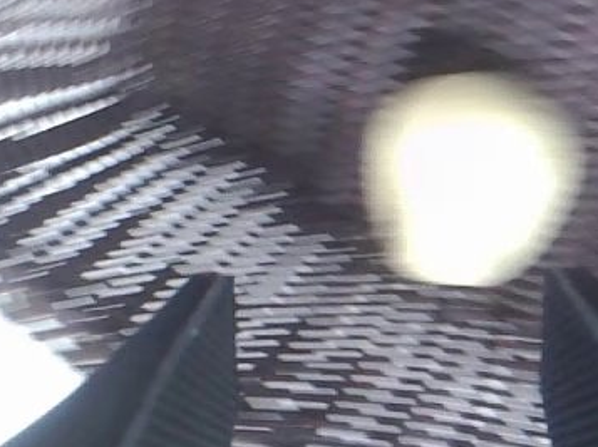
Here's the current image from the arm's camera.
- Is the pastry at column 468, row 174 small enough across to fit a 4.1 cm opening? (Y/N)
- N.
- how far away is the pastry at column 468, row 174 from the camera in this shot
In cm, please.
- Around 26.1 cm.
